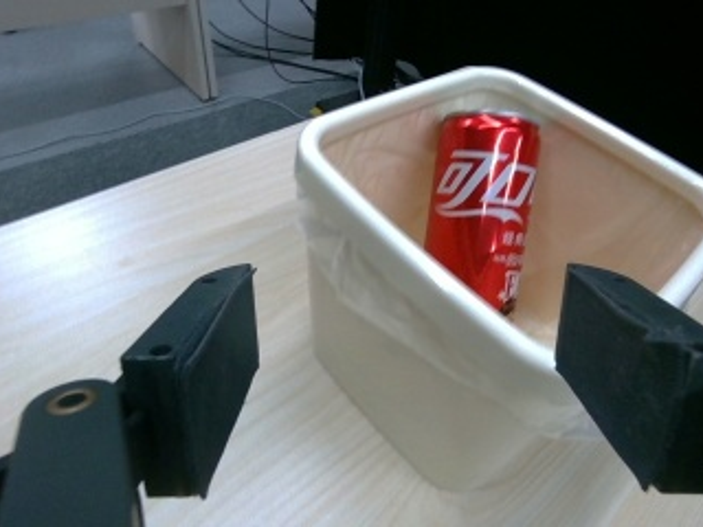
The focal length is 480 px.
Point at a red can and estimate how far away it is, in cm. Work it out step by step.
Position in the image: (484, 207)
Endpoints: (431, 203), (527, 217)
Size in the image = √((527 - 431)² + (217 - 203)²) = 97 px
Actual size ≈ 5.1 cm
Depth = focal length · actual size / size in the image = 480 · 5.1 / 97 = 25.2 cm
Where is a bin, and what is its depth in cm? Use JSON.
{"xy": [392, 385], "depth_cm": 23.4}
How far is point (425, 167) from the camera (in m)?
0.28
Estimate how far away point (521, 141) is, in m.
0.25
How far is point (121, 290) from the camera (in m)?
0.32
